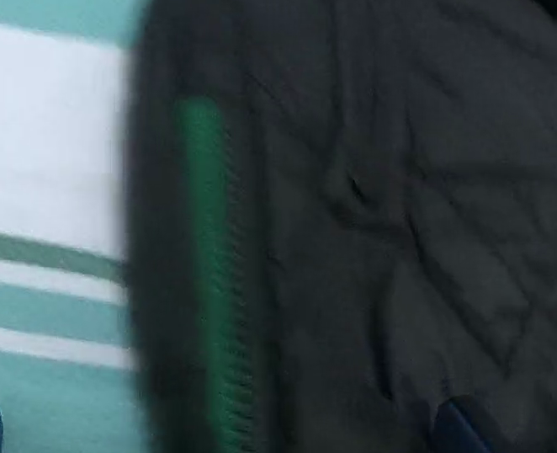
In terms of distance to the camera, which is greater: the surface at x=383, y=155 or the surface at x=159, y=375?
The surface at x=383, y=155.

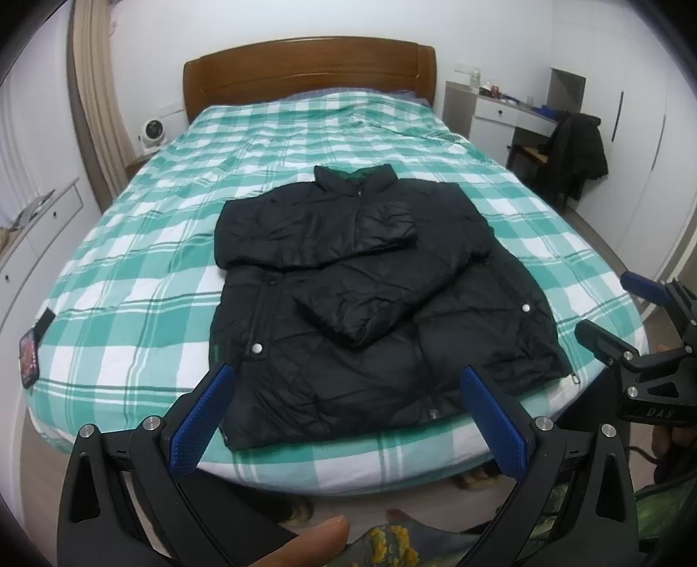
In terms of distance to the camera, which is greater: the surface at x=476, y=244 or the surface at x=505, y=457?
The surface at x=476, y=244.

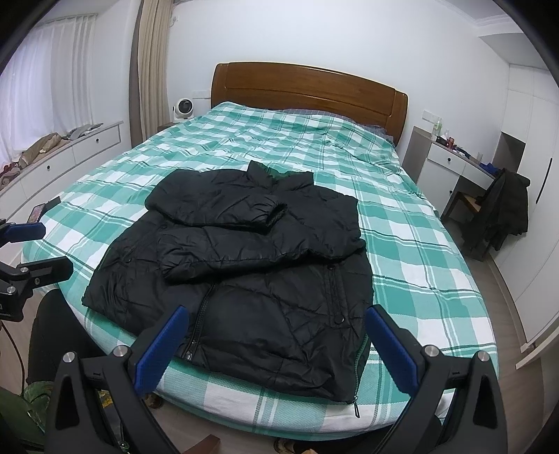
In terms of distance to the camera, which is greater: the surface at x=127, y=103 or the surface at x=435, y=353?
The surface at x=127, y=103.

